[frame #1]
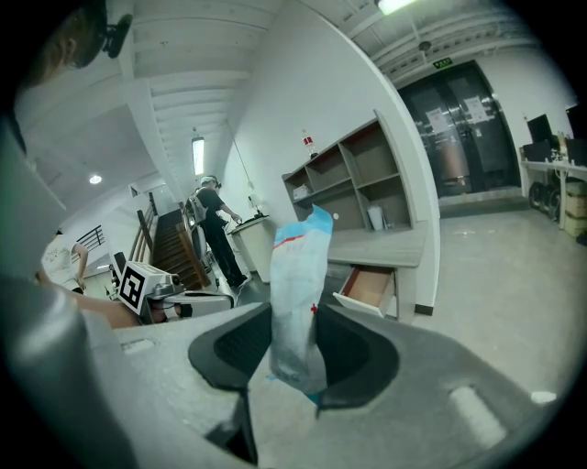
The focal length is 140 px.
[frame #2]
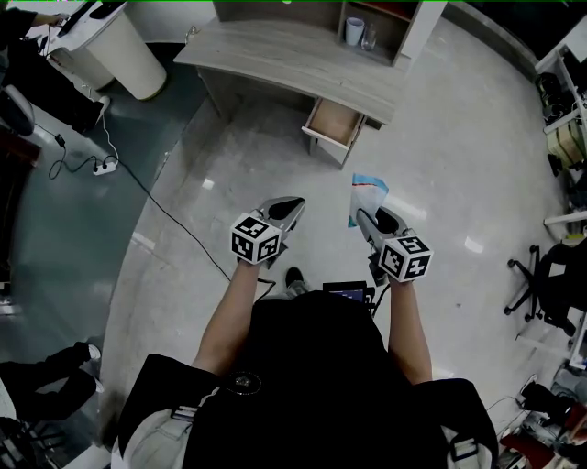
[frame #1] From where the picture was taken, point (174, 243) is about 295.3 cm away.
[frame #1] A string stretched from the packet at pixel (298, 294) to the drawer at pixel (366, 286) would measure 58.9 cm.
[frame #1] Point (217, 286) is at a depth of 190.9 cm.
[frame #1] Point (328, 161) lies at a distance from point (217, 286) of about 219.0 cm.
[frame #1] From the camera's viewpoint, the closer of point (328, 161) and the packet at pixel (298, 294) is the packet at pixel (298, 294).
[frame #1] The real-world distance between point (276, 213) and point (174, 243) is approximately 319.3 cm.
